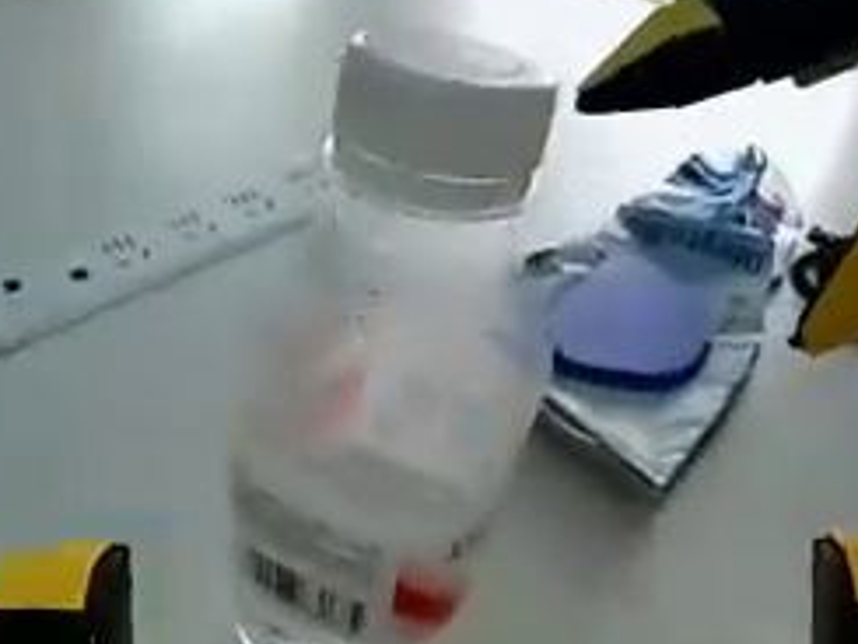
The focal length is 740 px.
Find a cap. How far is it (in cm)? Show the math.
Pixel: (439, 110)
Edge pixels: (339, 97), (543, 148)
Size in pixels = sqrt((543 - 339)**2 + (148 - 97)**2) = 210 px
Real size ~ 3.0 cm
Distance from the camera = focal length * real size / size in pixels = 740 * 3.0 / 210 = 10.6 cm
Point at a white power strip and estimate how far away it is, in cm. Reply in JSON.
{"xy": [5, 309], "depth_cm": 27.8}
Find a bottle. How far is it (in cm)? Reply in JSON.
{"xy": [393, 397], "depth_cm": 11.1}
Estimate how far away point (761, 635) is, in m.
0.22
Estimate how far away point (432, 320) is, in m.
0.11
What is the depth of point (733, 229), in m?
0.43
